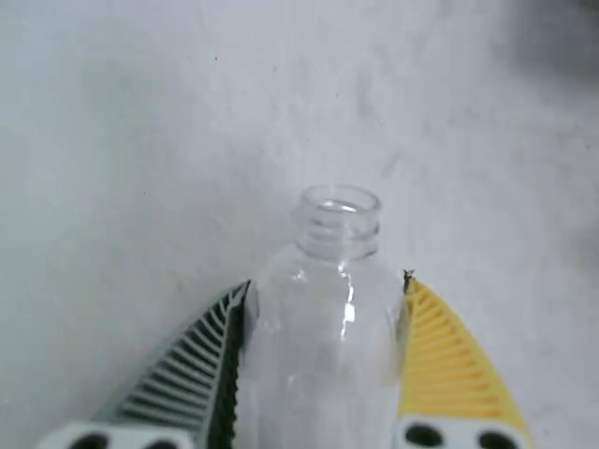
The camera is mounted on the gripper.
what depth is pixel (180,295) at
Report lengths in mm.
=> Looks like 175 millimetres.
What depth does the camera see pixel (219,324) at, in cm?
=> 11.0 centimetres or so.
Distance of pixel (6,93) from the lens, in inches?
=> It's 8.1 inches away.
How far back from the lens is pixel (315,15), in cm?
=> Pixel (315,15) sits about 17.9 centimetres away.
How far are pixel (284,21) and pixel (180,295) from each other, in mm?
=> It comes to 124 millimetres.
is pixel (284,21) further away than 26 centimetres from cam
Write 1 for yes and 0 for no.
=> 0
